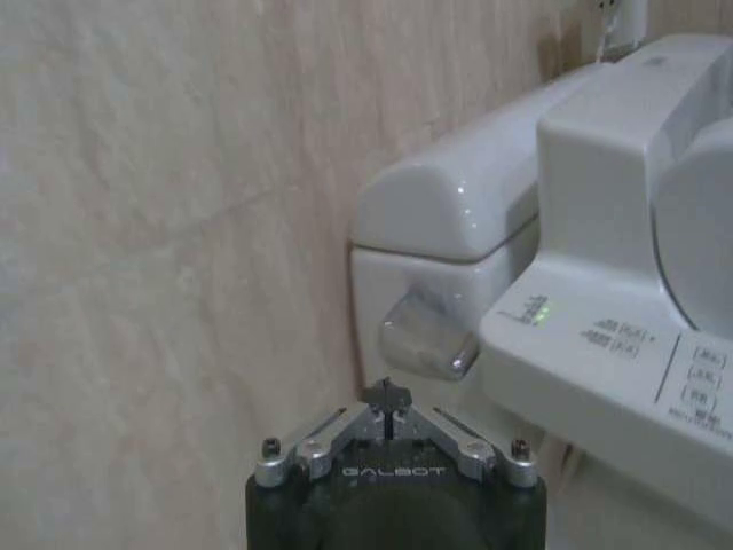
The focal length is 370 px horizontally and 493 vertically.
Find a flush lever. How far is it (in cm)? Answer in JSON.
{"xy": [424, 343], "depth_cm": 29.8}
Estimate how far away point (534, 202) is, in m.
0.326
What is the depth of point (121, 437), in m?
0.258
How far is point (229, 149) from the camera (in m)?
0.313
